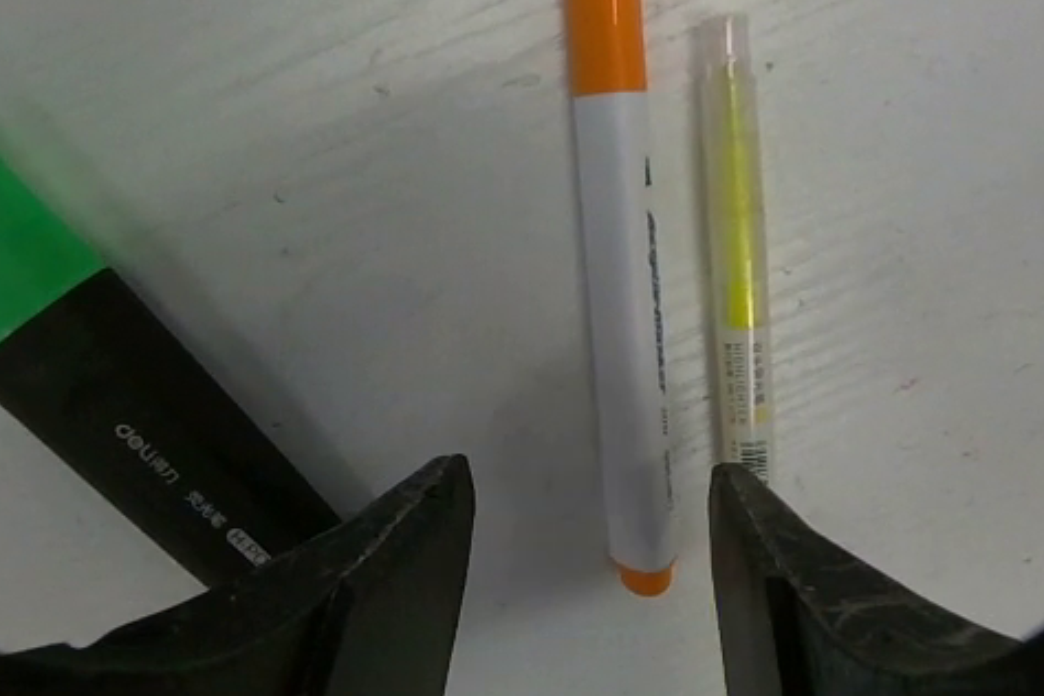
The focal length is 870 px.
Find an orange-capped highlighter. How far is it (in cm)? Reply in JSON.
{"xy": [602, 9], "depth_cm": 14.1}
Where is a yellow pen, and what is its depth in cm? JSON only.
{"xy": [725, 60], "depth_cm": 15.1}
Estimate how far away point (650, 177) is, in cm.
15.4
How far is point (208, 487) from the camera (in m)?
0.144
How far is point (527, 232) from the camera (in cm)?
15.4
